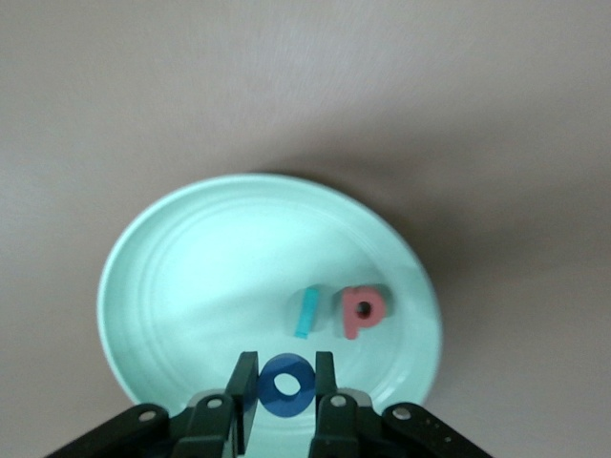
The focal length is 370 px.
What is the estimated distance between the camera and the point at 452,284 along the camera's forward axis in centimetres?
21.7

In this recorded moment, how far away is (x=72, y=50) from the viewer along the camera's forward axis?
0.633 feet

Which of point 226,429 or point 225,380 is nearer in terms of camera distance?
point 226,429

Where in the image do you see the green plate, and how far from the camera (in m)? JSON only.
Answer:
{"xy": [190, 277], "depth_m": 0.222}

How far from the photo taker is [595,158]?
7.43 inches

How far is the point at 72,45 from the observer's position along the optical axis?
19.2cm

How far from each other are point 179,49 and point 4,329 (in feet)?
0.746

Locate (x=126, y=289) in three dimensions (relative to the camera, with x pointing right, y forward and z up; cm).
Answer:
(-10.6, 21.5, -3.3)

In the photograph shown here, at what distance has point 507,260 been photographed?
210 millimetres

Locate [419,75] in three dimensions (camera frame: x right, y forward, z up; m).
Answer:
(0.055, 0.184, 0.079)

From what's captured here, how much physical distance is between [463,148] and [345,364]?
0.144 m

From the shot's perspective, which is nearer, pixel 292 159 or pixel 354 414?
pixel 354 414

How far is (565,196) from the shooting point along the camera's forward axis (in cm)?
19.6

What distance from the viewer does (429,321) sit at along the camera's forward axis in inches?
7.83

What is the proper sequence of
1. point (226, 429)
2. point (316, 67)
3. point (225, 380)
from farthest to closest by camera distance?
point (225, 380), point (316, 67), point (226, 429)

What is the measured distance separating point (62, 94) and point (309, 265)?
0.544ft

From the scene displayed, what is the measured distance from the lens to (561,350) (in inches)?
8.85

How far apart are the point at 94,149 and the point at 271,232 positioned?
0.112m
